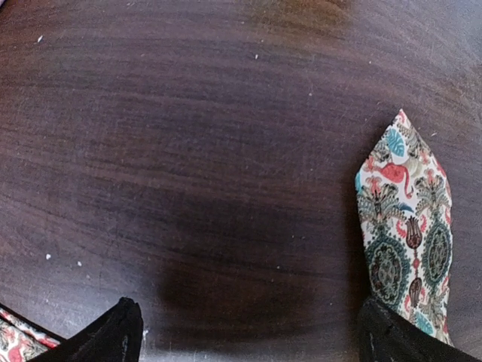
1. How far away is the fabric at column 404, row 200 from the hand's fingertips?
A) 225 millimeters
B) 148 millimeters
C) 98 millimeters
C)
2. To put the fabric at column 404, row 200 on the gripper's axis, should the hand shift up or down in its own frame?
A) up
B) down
A)
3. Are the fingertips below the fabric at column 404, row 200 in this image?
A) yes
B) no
A)
